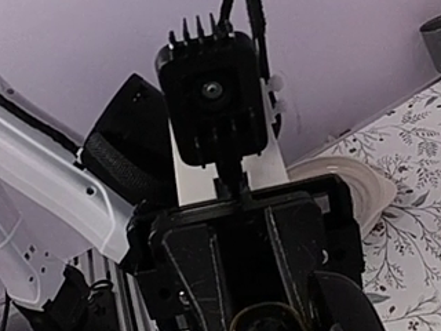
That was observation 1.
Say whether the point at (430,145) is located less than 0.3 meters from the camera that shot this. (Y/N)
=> N.
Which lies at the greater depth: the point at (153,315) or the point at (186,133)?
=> point at (153,315)
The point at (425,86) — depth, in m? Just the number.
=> 0.806
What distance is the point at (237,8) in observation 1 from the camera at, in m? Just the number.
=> 0.654
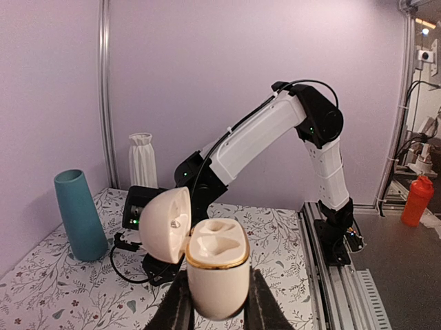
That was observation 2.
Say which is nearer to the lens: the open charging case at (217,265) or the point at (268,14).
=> open charging case at (217,265)
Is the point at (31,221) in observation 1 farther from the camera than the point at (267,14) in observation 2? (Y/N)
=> Y.
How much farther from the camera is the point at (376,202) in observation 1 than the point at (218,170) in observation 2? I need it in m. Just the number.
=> 0.205
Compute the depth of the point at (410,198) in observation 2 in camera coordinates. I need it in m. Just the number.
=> 0.606
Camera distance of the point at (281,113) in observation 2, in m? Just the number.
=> 0.358
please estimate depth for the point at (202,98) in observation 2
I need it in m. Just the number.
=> 0.724
